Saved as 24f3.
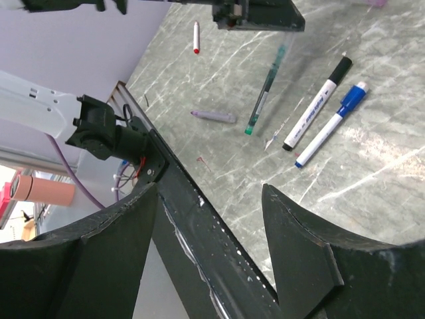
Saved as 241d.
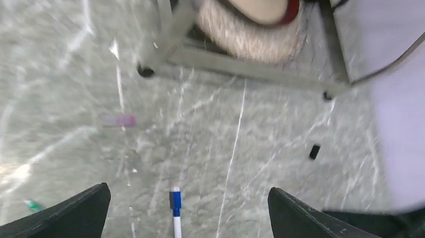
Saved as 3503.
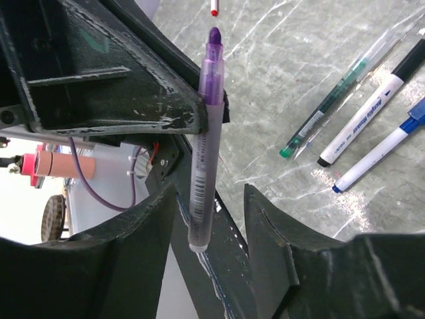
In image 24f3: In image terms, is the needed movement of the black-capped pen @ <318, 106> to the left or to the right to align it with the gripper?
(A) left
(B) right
A

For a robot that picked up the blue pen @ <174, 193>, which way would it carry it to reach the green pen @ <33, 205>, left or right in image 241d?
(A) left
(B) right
A

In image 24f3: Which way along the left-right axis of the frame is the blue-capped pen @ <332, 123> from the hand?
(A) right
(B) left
A

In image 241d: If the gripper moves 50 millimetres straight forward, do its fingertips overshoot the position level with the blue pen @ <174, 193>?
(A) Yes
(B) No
B

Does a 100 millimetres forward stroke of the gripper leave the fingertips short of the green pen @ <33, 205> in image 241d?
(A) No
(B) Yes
A

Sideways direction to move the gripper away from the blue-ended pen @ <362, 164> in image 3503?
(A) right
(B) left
B

